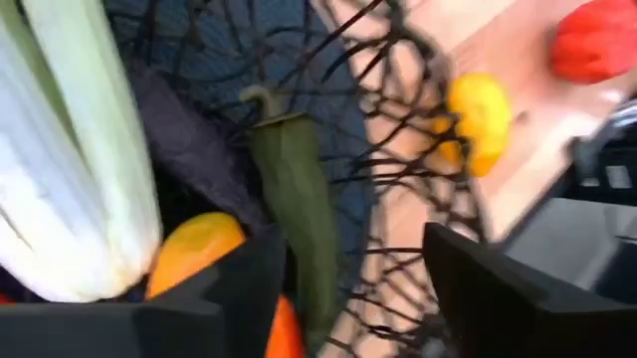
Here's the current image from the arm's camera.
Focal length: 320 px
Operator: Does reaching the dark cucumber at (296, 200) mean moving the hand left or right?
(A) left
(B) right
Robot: A
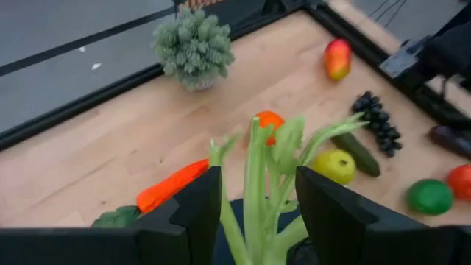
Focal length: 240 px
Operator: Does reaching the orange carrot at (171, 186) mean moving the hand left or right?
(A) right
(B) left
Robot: B
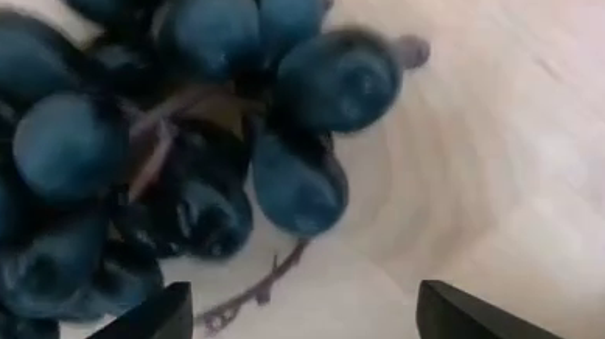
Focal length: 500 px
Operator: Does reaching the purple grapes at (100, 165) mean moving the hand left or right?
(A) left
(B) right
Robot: A
